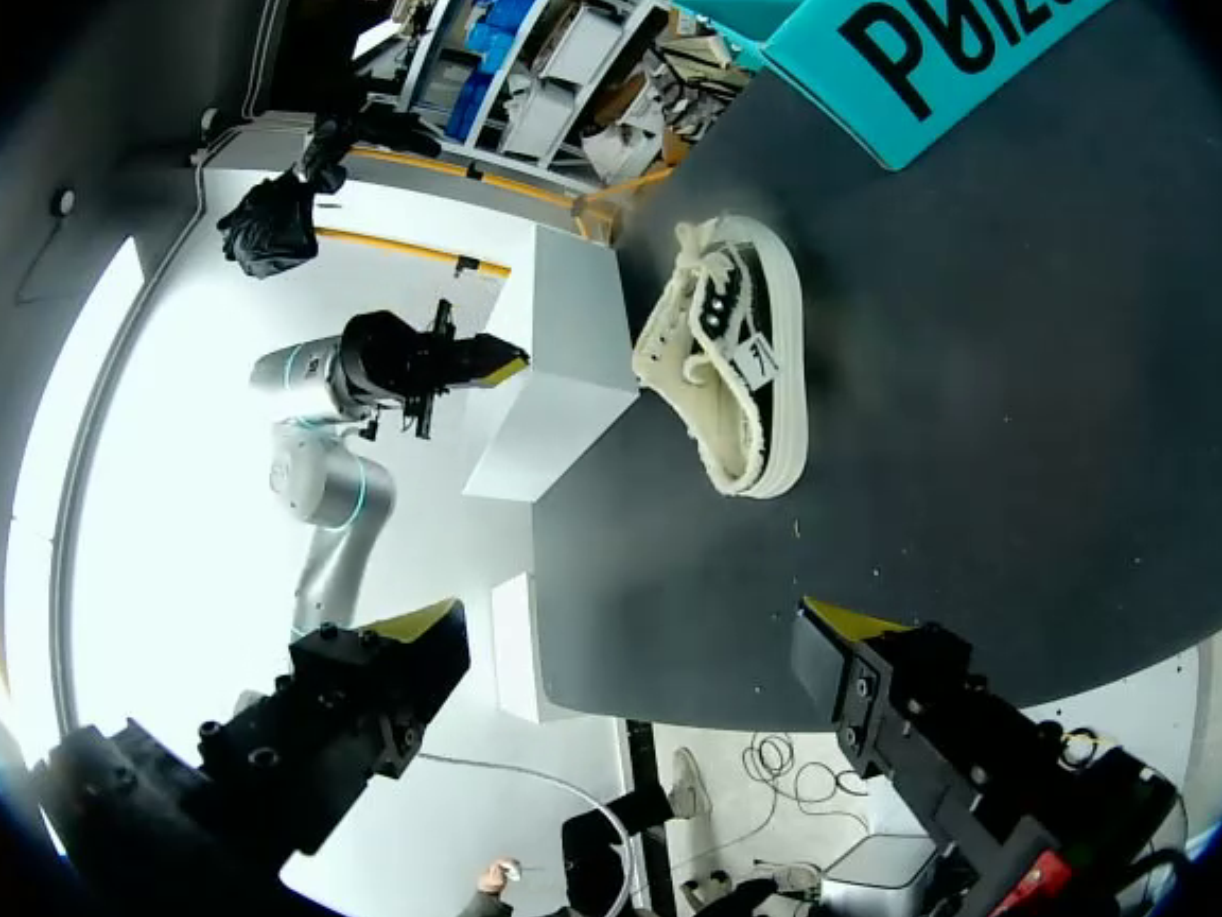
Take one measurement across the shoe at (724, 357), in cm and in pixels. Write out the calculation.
Actual span: about 13.7 cm
Edges: (632, 362), (802, 354)
Span in the image = sqrt((802 - 632)^2 + (362 - 354)^2) = 170 px
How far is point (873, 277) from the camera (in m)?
0.283
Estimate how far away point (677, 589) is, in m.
0.436
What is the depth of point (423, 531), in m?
1.503
